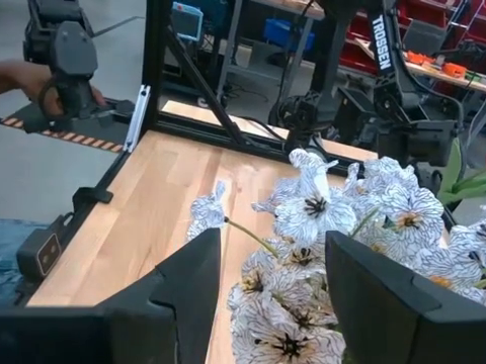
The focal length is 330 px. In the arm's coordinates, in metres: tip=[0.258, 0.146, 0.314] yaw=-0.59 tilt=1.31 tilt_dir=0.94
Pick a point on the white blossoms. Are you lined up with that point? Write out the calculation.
White blossoms: at (323, 216)
Spot straight below the gripper: (257, 299)
Gap right in the image ~ 0.027 m
Gap up in the image ~ 0.030 m
Image right, in the arm's axes = (cos(yaw), sin(yaw)) = (cos(-0.59), sin(-0.59)) = (0.831, -0.556)
Image up, in the arm's axes = (-sin(yaw), cos(yaw)) = (0.556, 0.831)
Move = gap right * image right + gap up * image up = 0.027 * (0.831, -0.556) + 0.030 * (0.556, 0.831) = (0.039, 0.010) m
Target = tip + move = (0.258, 0.146) + (0.039, 0.010) = (0.297, 0.156) m
Length of the move = sqrt(0.039**2 + 0.010**2) = 0.040 m
Lined up (within 0.02 m)? 0.040 >= 0.02, so no
